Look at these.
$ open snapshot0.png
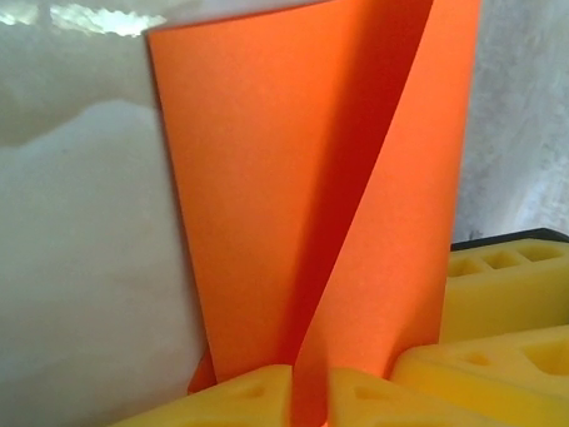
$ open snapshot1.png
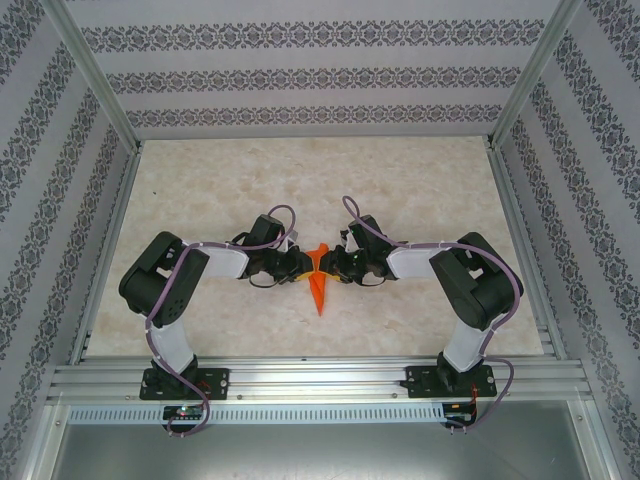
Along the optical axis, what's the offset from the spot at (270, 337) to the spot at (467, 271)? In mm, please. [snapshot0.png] around 30 mm
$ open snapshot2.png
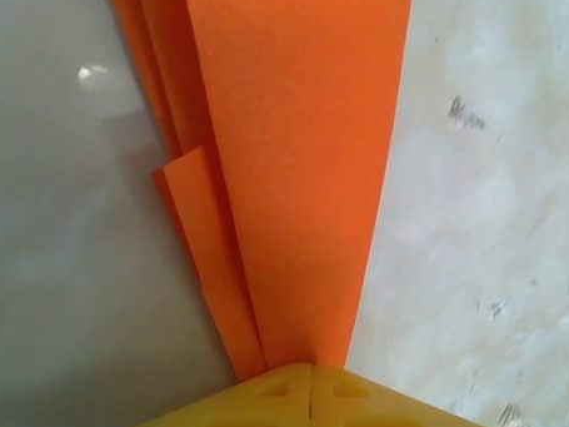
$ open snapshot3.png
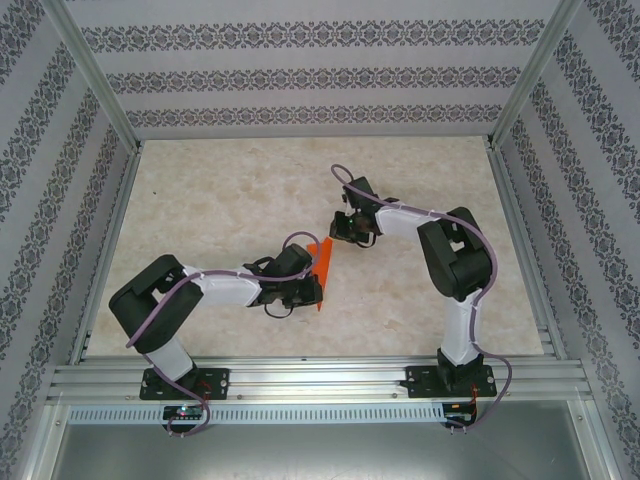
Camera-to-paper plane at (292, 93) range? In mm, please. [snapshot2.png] around 73 mm
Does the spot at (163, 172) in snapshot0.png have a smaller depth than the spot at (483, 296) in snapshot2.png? yes
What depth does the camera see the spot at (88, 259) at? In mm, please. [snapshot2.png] around 70 mm
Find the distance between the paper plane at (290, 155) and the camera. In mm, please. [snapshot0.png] around 82 mm
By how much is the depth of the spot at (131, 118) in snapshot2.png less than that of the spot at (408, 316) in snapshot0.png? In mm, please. 23 mm
